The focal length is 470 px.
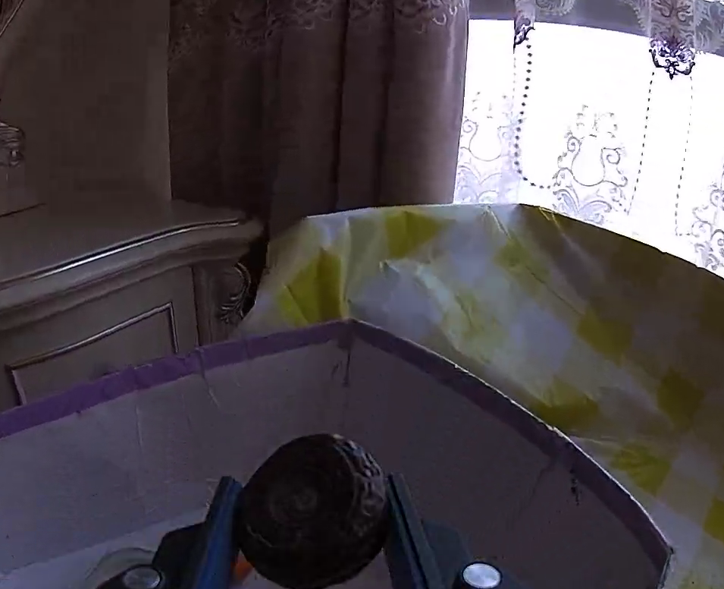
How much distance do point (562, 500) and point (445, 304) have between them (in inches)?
8.22

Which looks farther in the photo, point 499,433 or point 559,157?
point 559,157

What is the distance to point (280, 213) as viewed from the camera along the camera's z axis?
1.832ft

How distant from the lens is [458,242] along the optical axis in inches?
16.74

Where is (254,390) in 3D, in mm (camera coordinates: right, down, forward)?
(-68, 60, 286)

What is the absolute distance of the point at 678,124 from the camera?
1.433 ft

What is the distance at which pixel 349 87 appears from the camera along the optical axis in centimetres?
48.6

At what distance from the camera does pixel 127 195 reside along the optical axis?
0.732 meters

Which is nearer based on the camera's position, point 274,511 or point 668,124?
point 274,511

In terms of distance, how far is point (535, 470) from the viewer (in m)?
0.220

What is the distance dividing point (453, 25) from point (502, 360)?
1.125 feet

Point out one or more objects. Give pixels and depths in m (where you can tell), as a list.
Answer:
- dark wrinkled fruit (313, 521): 0.095 m
- fruit-filled box (467, 370)
- lace curtain (694, 102)

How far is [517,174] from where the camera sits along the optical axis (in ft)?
1.923

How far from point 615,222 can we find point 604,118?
13.1 centimetres

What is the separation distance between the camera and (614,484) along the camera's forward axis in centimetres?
18.0

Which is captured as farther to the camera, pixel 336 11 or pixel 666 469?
pixel 336 11

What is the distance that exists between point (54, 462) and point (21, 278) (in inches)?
9.15

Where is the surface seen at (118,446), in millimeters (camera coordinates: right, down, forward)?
(-145, 87, 241)
